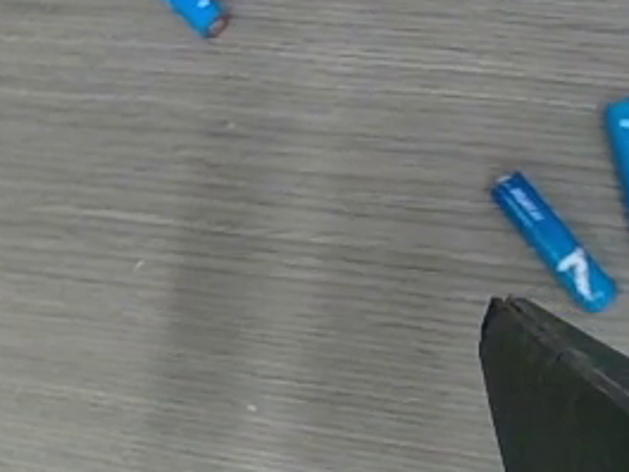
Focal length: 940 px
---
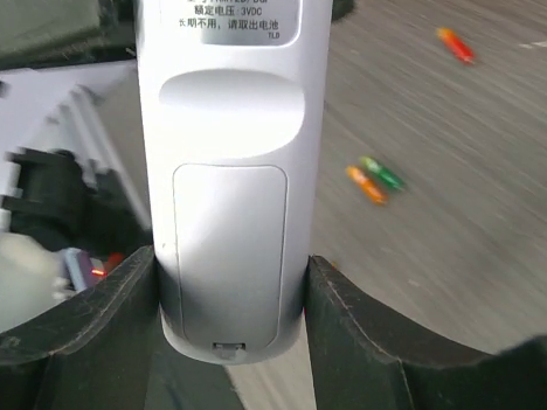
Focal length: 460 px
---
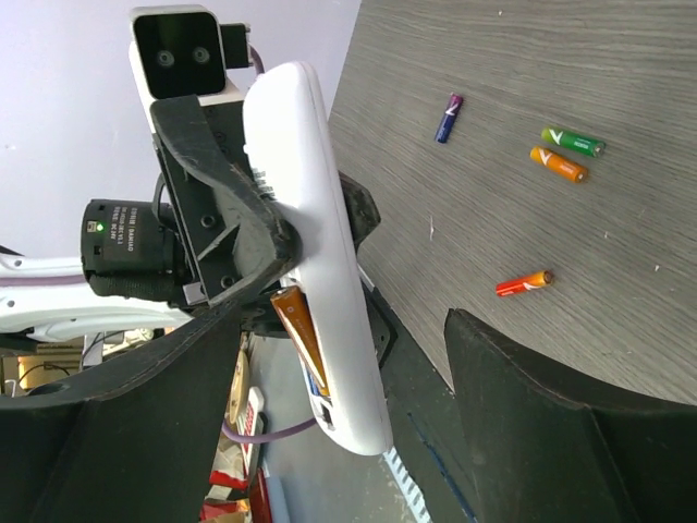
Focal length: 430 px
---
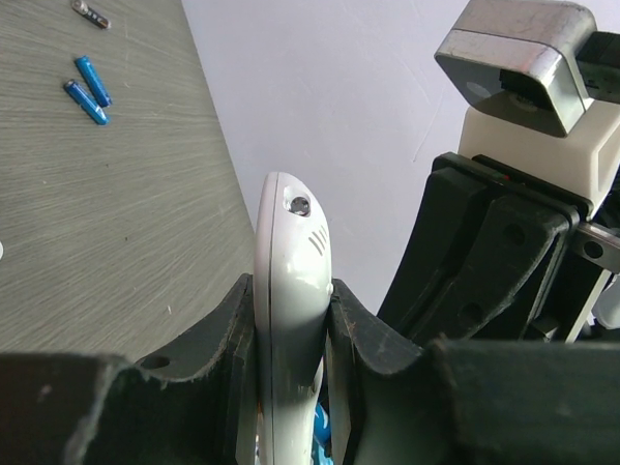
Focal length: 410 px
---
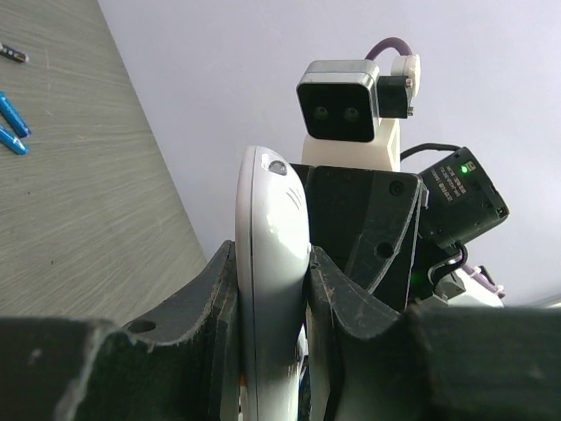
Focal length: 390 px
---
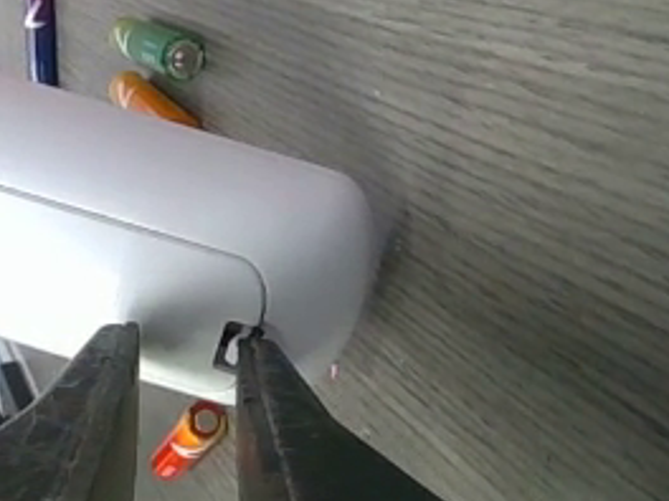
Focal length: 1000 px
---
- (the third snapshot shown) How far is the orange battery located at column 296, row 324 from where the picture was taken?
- 0.149 m
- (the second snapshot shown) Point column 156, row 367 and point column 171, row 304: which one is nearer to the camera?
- Point column 171, row 304
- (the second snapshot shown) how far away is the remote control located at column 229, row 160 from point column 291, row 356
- 0.304 m
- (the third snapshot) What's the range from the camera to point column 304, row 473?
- 0.612 m
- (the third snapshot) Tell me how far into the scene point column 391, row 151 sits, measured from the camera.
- 0.473 m
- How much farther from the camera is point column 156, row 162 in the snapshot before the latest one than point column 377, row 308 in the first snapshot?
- 0.403 m
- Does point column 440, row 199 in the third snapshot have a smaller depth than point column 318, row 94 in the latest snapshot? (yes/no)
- No
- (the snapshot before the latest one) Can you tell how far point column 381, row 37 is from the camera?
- 0.683 m
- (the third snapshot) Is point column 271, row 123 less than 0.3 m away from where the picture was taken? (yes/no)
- Yes
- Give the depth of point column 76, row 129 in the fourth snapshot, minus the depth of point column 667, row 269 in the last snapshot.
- 0.209 m
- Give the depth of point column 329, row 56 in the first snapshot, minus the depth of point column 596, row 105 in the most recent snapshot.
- 0.160 m
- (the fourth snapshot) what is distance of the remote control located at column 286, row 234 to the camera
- 0.103 m
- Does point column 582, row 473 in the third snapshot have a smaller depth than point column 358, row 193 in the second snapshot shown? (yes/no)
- Yes
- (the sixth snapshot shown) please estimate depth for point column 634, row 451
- 0.114 m
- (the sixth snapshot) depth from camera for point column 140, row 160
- 0.144 m
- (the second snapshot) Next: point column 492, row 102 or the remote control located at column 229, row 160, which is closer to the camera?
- The remote control located at column 229, row 160
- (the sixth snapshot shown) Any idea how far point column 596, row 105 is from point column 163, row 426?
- 0.203 m
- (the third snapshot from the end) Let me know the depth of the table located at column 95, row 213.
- 0.314 m
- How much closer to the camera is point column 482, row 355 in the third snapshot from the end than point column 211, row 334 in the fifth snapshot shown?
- 0.041 m
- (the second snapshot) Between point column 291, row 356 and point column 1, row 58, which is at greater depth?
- Point column 291, row 356
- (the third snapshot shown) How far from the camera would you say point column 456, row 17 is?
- 0.388 m
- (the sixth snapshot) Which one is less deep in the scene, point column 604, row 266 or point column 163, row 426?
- Point column 604, row 266
